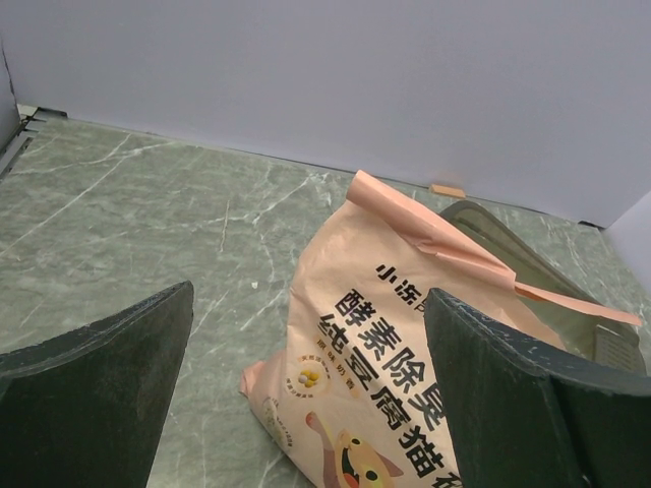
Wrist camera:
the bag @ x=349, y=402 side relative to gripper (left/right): right
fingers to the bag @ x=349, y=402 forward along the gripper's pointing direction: 1.7 cm
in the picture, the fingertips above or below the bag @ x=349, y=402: above
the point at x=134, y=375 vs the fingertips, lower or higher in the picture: lower
